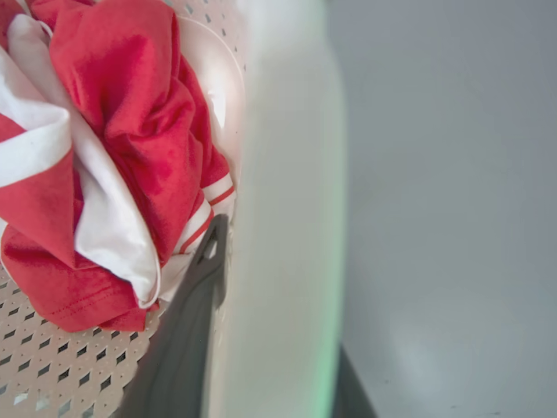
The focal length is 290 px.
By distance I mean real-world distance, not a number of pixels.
**Question:** Measure the point at column 169, row 169 to the point at column 518, row 133, straight line.
**Answer:** I'd say 26.0 centimetres.

**Question:** How long would a straight line from the point at column 165, row 212 to the point at column 195, row 193 be?
**Answer:** That's roughly 2.1 centimetres.

**Question:** Estimate the camera's range to the point at column 195, row 193.
**Answer:** Around 16.6 centimetres.

**Question:** Depth reading at the point at column 518, row 133?
**Answer:** I'd say 23.9 centimetres.

**Question:** What distance is the point at column 165, row 212 from the camera at?
**Answer:** Somewhere near 15.7 centimetres.

**Question:** What is the depth value of the point at column 99, row 223?
**Answer:** The camera is 13.9 centimetres from the point at column 99, row 223.

**Question:** How far back from the lens is the point at column 125, row 240?
**Answer:** I'd say 14.3 centimetres.

